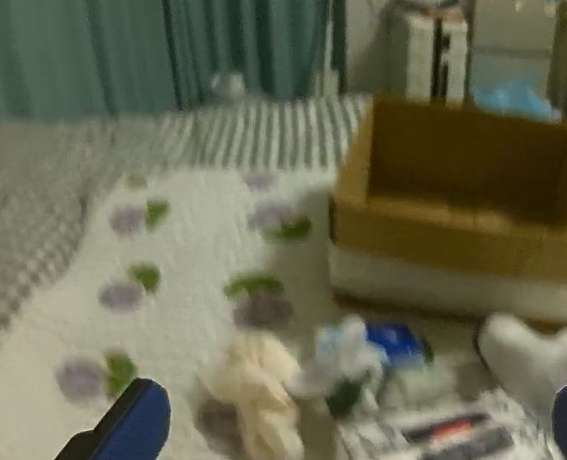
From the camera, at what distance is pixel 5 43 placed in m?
1.046

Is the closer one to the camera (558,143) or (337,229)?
(337,229)

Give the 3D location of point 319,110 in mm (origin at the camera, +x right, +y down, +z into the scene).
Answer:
(50, -178, 674)

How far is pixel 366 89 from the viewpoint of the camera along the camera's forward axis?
7.479 ft

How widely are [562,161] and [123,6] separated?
184.2cm

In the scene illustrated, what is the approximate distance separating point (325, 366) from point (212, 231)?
236mm

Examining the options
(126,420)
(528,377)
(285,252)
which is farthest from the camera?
(285,252)

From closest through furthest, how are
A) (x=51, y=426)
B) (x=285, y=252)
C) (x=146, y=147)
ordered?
(x=51, y=426) < (x=285, y=252) < (x=146, y=147)

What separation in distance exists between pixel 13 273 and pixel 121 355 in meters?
0.145

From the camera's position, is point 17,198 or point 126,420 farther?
point 17,198

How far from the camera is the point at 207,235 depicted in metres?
0.471

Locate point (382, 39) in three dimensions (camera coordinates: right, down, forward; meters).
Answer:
(0.465, -0.957, 2.134)

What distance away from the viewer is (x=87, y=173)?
0.597 m

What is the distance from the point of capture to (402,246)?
1.037ft

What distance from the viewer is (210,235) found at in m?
0.471

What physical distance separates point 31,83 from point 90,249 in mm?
1017

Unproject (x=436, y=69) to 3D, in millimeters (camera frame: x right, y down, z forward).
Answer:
(625, -689, 1797)

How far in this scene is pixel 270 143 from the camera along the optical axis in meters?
0.615

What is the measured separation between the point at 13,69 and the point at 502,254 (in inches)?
52.07

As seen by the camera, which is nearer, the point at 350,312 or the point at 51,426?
the point at 51,426

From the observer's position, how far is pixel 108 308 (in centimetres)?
40.4

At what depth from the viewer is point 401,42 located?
6.122ft

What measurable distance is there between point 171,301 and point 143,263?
6.6cm
